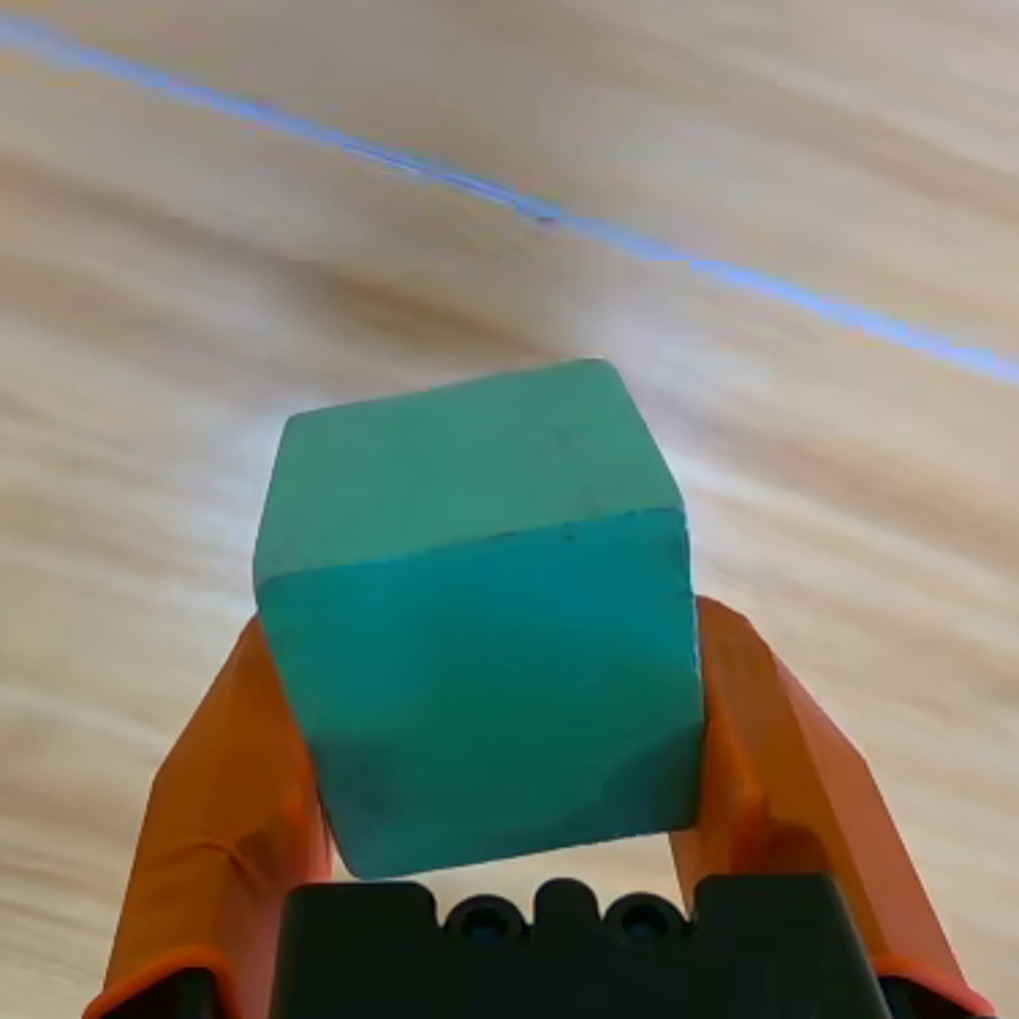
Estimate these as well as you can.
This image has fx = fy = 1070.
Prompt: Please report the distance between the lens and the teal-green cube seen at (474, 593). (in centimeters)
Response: 10.5

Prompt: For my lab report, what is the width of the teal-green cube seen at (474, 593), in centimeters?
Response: 4.2

